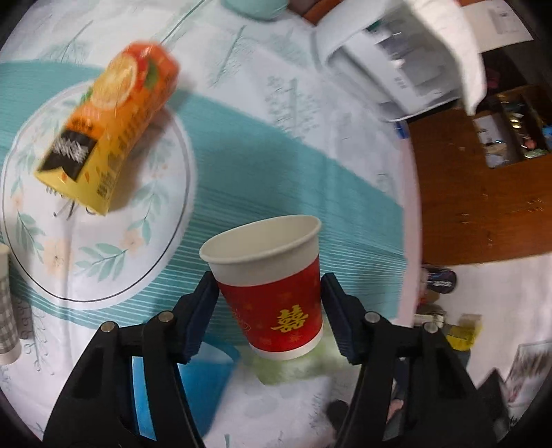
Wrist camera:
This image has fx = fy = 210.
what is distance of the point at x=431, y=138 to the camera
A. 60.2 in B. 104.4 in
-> A
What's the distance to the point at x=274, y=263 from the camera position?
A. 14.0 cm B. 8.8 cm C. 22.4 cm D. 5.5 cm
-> B
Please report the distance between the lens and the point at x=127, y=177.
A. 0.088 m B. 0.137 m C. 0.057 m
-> B
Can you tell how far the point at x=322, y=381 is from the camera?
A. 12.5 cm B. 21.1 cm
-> B
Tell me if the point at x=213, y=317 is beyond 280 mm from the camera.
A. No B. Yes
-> A
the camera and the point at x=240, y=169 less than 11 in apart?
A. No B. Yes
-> B
